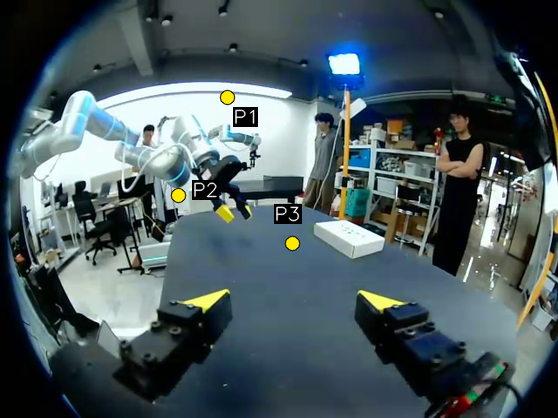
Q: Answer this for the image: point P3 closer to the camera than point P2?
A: Yes
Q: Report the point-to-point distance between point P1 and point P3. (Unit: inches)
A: Straight line: 133.9 inches.
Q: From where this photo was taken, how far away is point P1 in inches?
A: Close to 104.6 inches.
